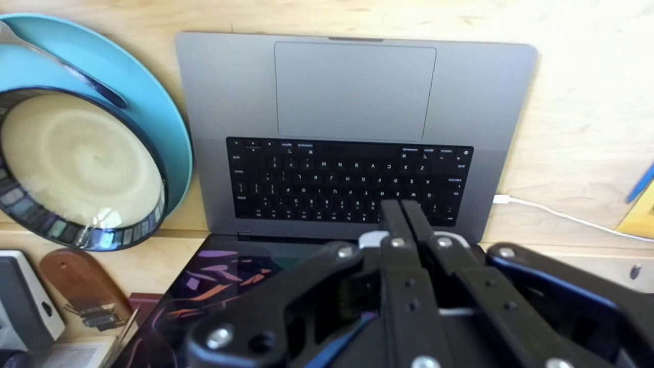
<question>Were the blue plate @ [60, 36] exchanged with an item placed at the very middle of the picture, in which direction, right or left, would the blue plate @ [60, 36] be carried?</question>
<answer>Right</answer>
<question>Is the bowl @ [83, 175] more or less of a hazard to an arm working on the left side of the view than to one on the right?</question>
<answer>More</answer>
<question>If something struck the bowl @ [83, 175] on its left as seen in the photo, would the bowl @ [83, 175] move toward the middle or the edge of the frame?</question>
<answer>The middle</answer>
<question>Which image half, left or right, should the arm drop a lid in so it shares a side with the part of the blue plate @ [60, 36]?</question>
<answer>Left</answer>
